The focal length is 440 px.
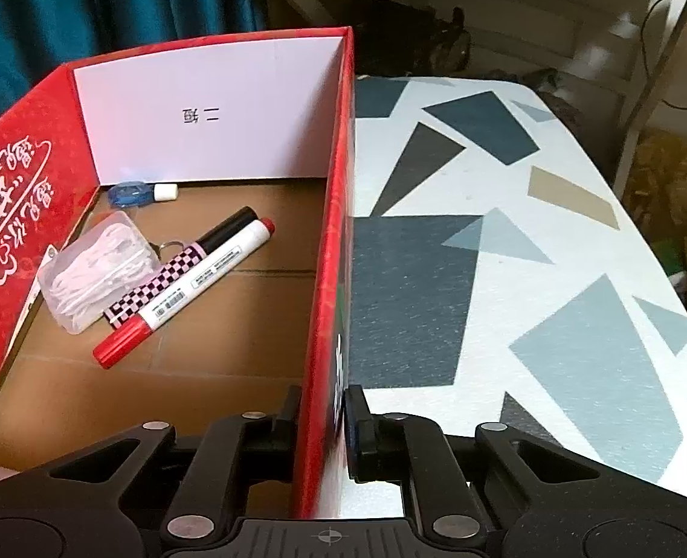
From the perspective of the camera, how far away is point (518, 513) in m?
0.061

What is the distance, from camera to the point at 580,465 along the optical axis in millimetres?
70

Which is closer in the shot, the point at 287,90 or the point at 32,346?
the point at 32,346

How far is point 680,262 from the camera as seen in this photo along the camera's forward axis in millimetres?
658

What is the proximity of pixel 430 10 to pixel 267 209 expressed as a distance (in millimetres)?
906

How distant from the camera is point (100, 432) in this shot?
208mm

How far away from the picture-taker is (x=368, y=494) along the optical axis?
173 millimetres

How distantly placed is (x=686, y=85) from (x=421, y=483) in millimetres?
1123

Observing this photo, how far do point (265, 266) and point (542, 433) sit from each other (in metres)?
0.194

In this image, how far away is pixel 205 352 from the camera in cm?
24.5

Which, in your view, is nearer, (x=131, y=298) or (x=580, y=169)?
(x=131, y=298)

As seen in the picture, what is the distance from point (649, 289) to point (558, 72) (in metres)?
0.902

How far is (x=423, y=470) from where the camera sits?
7.1 centimetres

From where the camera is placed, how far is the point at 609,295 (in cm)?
27.7

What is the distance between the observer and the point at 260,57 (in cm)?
27.8

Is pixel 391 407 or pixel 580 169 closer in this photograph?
pixel 391 407

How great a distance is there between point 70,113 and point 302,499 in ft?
1.101

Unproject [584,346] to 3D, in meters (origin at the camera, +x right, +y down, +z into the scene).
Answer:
(0.150, 0.042, 0.250)

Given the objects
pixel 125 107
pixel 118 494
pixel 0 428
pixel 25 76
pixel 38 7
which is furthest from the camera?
pixel 25 76

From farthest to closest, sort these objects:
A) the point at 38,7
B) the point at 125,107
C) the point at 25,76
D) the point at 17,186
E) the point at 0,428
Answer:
the point at 25,76, the point at 38,7, the point at 125,107, the point at 17,186, the point at 0,428

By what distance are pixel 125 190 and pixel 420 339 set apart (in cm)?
25.1

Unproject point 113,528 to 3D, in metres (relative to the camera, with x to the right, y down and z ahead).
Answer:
(-0.032, 0.035, 0.051)

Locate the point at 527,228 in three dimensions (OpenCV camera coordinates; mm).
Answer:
(140, -38, 322)
